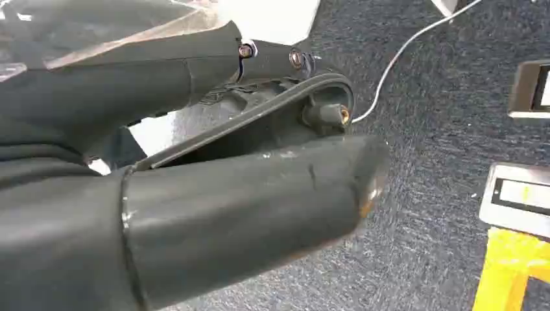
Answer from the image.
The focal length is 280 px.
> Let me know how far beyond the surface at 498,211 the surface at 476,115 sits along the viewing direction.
The surface at 476,115 is farther from the camera than the surface at 498,211 by 0.075 m.
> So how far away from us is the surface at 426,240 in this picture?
In this image, the depth of the surface at 426,240 is roughly 0.550 m.
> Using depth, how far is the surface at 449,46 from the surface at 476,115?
The real-world distance between the surface at 449,46 and the surface at 476,115 is approximately 0.199 m.
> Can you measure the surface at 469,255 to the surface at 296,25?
Straight-line distance, the surface at 469,255 to the surface at 296,25: 0.871 m.
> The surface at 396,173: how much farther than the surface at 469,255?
Behind the surface at 469,255, at a greater camera distance, sits the surface at 396,173, by 0.132 m.
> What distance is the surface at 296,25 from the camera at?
The camera is separated from the surface at 296,25 by 0.999 m.
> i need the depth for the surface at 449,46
The distance between the lens and the surface at 449,46 is 0.655 m.
